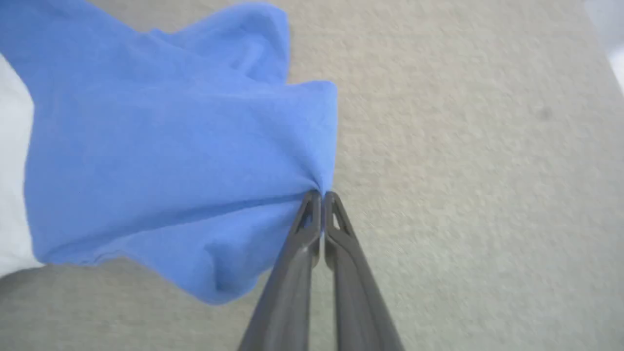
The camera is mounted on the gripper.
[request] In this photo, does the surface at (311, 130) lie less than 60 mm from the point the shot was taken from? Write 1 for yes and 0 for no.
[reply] 0
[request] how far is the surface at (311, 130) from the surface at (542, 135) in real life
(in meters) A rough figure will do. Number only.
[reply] 0.16
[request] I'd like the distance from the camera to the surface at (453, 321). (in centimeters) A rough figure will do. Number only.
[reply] 13
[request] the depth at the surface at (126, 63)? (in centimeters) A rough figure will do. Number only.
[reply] 14
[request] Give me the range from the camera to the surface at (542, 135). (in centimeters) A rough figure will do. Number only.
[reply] 16
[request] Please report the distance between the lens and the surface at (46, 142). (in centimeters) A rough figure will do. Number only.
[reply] 13
